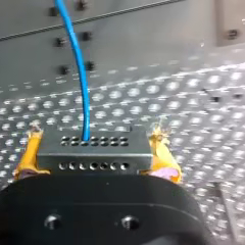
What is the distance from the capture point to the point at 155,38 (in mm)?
314

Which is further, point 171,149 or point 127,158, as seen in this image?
point 171,149

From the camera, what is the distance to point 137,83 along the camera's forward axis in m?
0.33

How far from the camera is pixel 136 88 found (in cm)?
32.9

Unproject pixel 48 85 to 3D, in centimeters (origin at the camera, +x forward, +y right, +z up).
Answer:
(34.4, -8.4, 4.3)

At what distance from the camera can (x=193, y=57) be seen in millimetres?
313

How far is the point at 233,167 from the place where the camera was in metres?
0.34

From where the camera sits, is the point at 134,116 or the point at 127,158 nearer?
the point at 127,158

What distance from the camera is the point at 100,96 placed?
0.34 m

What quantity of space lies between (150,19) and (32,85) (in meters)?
0.15

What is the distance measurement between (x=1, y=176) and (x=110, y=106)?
0.17m

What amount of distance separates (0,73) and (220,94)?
24.5cm

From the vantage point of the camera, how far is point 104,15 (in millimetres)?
316

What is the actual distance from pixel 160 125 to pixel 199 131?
4.0 centimetres

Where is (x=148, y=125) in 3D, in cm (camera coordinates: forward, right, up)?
(33.8, 2.8, -0.4)

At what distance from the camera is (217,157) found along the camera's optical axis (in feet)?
1.10

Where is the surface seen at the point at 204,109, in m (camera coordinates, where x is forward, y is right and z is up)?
(0.324, 0.084, 0.013)

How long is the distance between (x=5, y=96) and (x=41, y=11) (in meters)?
0.11

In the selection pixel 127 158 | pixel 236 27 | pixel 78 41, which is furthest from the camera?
pixel 78 41

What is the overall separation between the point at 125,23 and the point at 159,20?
0.03m

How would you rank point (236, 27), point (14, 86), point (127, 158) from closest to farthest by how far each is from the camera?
point (127, 158) → point (236, 27) → point (14, 86)

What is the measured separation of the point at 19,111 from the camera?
1.172 feet
